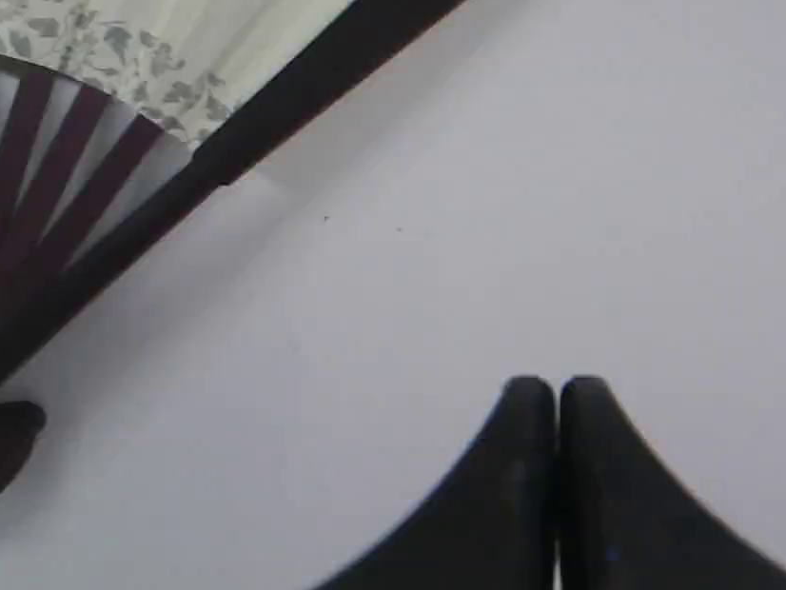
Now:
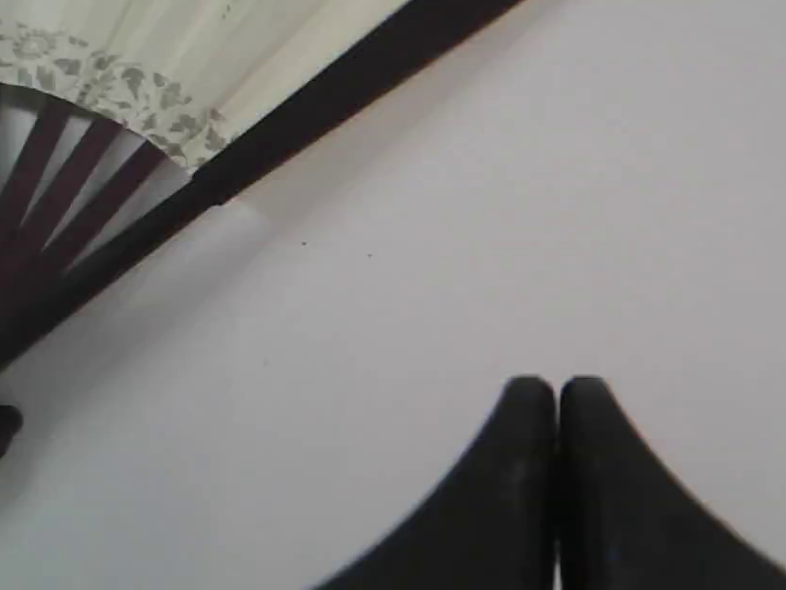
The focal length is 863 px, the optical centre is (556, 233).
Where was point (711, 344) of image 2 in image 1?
out of view
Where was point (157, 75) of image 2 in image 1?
[145, 34]
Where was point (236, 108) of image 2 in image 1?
[237, 71]
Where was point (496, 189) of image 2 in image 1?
[538, 150]
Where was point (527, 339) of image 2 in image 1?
[578, 319]
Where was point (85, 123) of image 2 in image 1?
[73, 87]
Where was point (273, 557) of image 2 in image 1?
[317, 551]
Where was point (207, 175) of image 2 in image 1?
[211, 152]
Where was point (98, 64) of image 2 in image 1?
[78, 22]
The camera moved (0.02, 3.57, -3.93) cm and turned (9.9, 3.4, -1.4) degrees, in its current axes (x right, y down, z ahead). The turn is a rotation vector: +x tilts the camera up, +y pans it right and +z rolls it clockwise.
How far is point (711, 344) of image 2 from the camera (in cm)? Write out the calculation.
Same point in image 1: out of view, so can't triangulate
Depth ≈ 30.0 cm
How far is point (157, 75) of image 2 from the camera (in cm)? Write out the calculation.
Same point in image 1: (145, 34)
Lens distortion: small
Corrected for the turn = (145, 34) rotated by (-9.9, -3.4, 1.4) degrees = (95, 172)
Parallax in y = 172 - 75 = 97 px
Pixels from centre = 172 - 233 = -61 px
Depth = (focal length · move down - pixels from centre · move ahead) / parallax = (863 · 3.57 - (-61) · (-3.93)) / 97 = (3080.91 - 239.73) / 97 = 2841.18 / 97 = 29.3 cm
